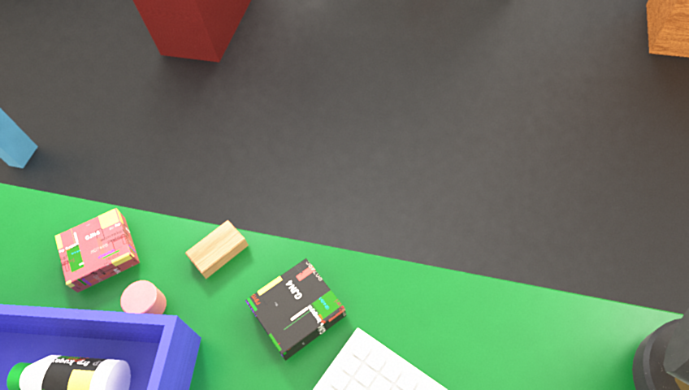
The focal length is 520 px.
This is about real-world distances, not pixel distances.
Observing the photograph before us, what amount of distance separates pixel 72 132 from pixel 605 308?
201.7cm

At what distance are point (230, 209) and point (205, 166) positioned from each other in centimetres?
21.5

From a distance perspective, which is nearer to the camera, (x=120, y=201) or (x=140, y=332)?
(x=140, y=332)

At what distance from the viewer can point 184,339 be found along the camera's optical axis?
0.541 metres

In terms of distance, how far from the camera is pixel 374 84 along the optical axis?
6.618 ft

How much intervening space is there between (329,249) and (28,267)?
0.380m

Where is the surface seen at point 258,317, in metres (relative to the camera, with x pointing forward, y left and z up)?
(0.564, 0.093, -0.132)

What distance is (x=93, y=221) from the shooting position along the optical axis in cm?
64.8

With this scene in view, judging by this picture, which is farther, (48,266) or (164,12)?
(164,12)

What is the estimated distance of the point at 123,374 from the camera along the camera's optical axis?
0.546 metres

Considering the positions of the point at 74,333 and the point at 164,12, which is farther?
the point at 164,12

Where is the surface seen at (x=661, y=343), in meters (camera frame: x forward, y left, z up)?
(0.505, -0.307, -0.144)

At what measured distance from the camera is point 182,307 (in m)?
0.606

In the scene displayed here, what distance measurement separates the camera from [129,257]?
622mm

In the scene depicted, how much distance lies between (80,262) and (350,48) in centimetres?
169.7

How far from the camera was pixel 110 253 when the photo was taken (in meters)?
0.622

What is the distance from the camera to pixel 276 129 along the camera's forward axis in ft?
6.374
